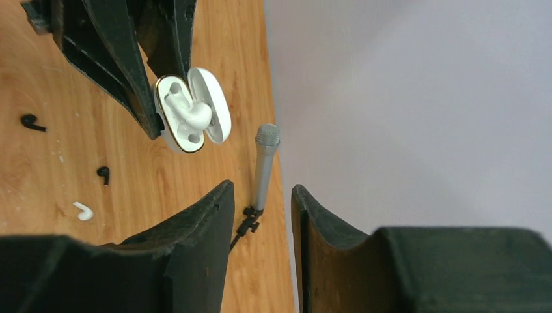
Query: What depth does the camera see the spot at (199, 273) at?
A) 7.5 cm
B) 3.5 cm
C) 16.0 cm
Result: A) 7.5 cm
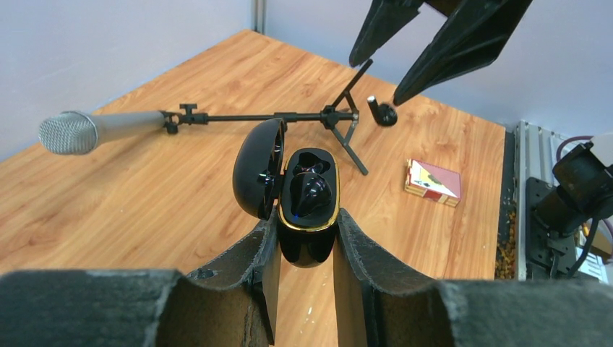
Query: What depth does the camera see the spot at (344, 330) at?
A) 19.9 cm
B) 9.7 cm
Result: B) 9.7 cm
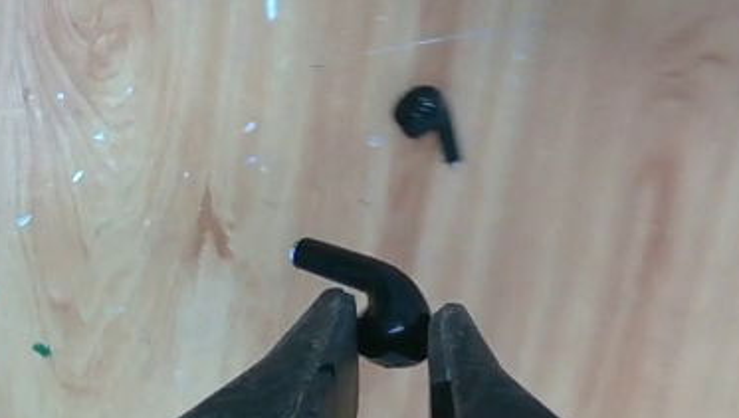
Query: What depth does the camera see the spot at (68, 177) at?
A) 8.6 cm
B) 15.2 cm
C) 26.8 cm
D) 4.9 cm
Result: C) 26.8 cm
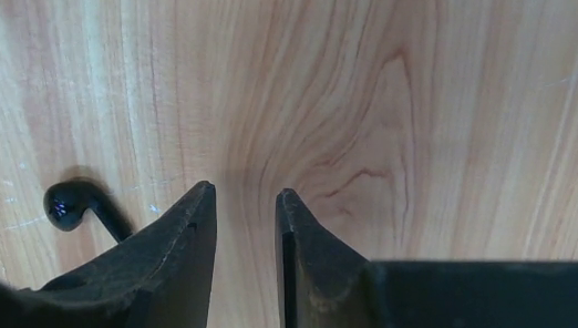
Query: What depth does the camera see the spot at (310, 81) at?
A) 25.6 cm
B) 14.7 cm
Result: B) 14.7 cm
